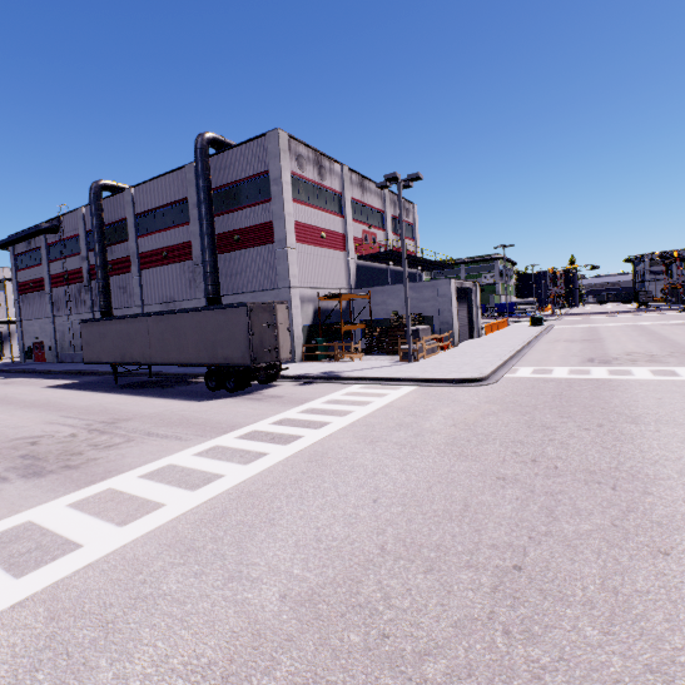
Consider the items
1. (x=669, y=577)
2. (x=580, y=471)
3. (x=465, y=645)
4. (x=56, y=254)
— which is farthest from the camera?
(x=56, y=254)

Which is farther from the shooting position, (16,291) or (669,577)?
(16,291)

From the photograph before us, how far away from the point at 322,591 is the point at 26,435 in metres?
12.9

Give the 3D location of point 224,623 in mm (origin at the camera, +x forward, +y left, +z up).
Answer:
(4289, 1246, -2946)

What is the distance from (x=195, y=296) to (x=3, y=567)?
87.2ft

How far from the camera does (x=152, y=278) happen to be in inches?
1297

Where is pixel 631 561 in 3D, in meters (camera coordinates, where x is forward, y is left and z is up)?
(4.89, -3.40, -2.57)

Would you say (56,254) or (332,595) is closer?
(332,595)

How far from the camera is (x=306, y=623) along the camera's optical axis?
166 inches

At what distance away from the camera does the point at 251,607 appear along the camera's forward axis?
14.7 feet

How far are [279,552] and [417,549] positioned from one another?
72.5 inches

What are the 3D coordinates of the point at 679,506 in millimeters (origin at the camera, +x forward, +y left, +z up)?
(6057, -4913, -2382)

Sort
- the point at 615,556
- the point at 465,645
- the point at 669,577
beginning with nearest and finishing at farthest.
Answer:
the point at 465,645
the point at 669,577
the point at 615,556

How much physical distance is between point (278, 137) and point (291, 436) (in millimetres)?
21114

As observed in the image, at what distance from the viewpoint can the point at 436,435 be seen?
33.1 ft

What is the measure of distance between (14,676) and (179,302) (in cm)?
3006

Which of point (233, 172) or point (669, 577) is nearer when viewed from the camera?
point (669, 577)

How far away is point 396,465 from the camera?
832 centimetres

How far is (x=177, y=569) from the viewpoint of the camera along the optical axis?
5.27 m

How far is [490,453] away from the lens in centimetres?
860

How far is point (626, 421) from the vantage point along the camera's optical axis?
1020 centimetres

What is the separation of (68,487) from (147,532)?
3.31 meters

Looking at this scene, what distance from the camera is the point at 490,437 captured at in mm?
9640
